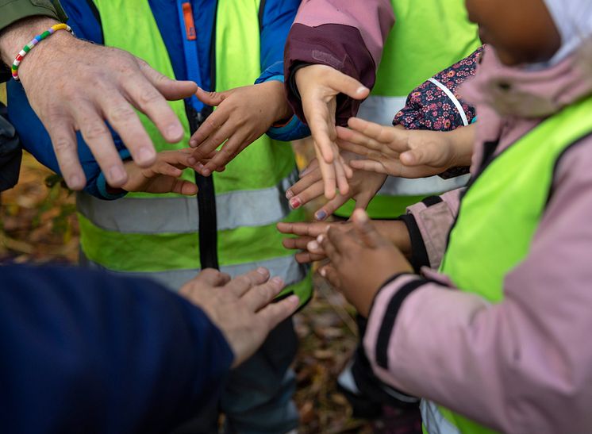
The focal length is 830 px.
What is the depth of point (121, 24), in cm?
84.5
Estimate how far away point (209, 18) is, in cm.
86.4
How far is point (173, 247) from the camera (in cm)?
92.0
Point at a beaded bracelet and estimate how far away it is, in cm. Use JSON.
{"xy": [35, 43], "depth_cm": 81.6}
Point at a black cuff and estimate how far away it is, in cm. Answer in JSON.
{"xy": [393, 318], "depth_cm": 64.9}
